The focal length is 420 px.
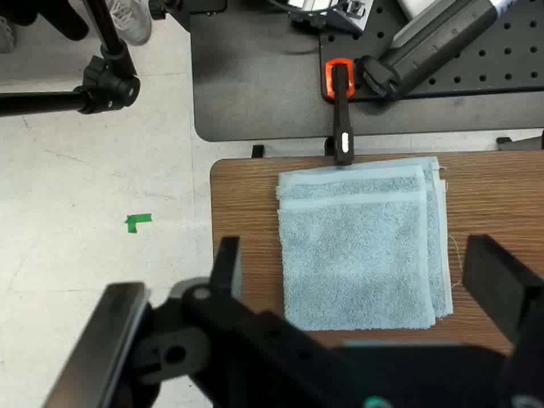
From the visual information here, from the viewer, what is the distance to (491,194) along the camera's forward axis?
0.439m

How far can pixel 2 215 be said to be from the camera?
52.88 inches

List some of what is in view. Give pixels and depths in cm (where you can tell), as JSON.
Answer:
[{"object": "black bench", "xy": [257, 105], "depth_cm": 47.8}, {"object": "black-and-orange clamp", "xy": [343, 114]}]

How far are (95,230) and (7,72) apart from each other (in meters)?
0.556

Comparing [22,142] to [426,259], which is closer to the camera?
[426,259]

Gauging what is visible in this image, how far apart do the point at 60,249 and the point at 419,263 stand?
1209 millimetres

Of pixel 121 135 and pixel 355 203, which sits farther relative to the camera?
pixel 121 135

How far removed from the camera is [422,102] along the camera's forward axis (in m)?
0.455

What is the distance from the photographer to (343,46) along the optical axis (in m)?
0.449

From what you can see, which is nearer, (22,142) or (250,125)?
(250,125)

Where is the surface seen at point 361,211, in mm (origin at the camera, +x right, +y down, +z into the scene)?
(98, 8, 450)

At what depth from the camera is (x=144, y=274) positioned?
51.28 inches

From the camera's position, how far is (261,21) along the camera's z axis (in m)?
0.473

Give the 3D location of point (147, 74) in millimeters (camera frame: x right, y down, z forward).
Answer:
(-375, -390, 1271)

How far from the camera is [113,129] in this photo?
129.0 cm

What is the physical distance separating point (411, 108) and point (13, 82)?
1.306 meters

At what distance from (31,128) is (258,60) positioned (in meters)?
1.113

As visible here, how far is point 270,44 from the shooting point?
0.473 metres
